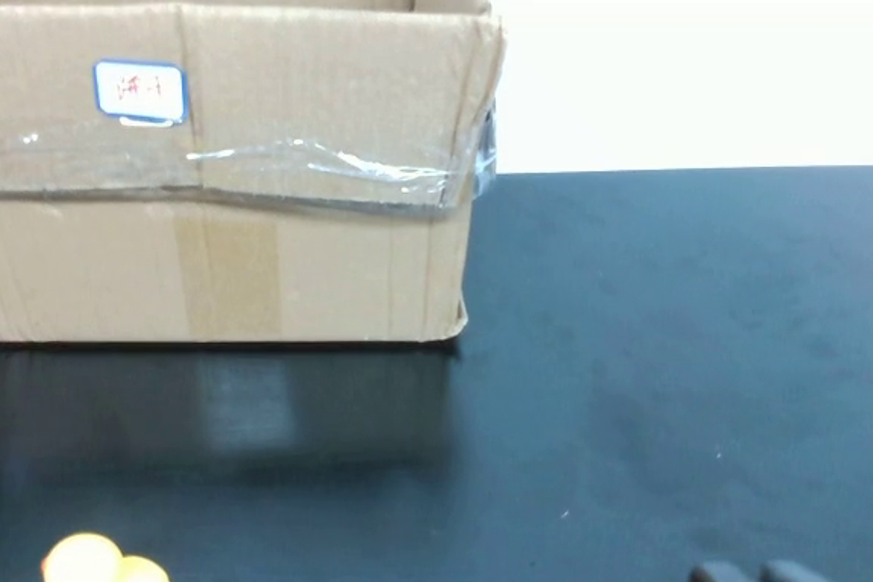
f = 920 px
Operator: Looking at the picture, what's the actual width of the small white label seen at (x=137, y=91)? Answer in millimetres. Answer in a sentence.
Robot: The small white label seen at (x=137, y=91) has a width of 25 mm.
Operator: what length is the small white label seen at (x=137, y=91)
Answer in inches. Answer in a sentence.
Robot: The object referred to as the small white label seen at (x=137, y=91) is roughly 1.5 in long.
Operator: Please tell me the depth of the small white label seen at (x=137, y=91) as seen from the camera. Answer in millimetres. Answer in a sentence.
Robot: Relative to the camera, the small white label seen at (x=137, y=91) sits at a depth of 403 mm.
